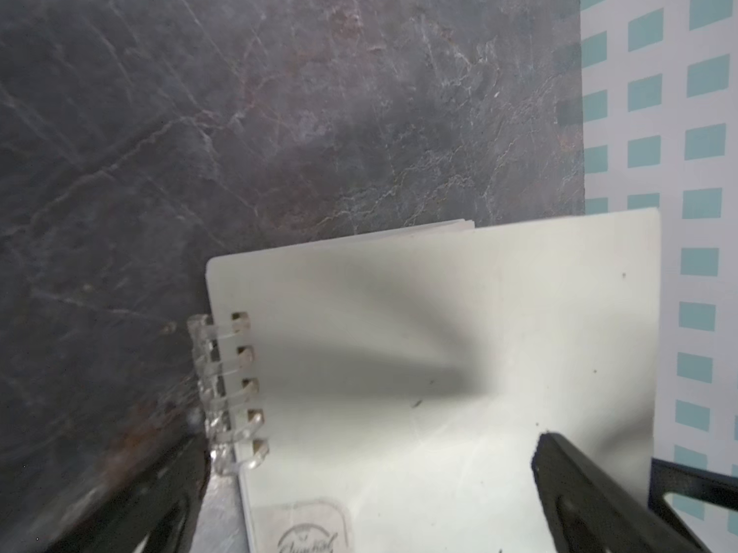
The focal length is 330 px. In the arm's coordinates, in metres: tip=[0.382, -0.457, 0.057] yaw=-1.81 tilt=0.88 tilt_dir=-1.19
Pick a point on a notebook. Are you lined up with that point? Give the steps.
Notebook: pixel (392, 357)
Going straight down, the gripper lands at: (330, 436)
Offset right in the image ≈ 0.016 m
Offset up in the image ≈ 0.022 m
Image right, in the arm's axes = (cos(yaw), sin(yaw)) = (cos(-1.81), sin(-1.81)) = (-0.237, -0.972)
Image up, in the arm's axes = (-sin(yaw), cos(yaw)) = (0.972, -0.237)
Move = offset right × image right + offset up × image up = 0.016 × (-0.237, -0.972) + 0.022 × (0.972, -0.237) = (0.018, -0.021) m
Target = tip + move = (0.382, -0.457) + (0.018, -0.021) = (0.400, -0.478) m
Distance to move = √(0.018² + (-0.021)²) = 0.028 m
Lined up (within 0.02 m)? 0.028 ≥ 0.02, so no
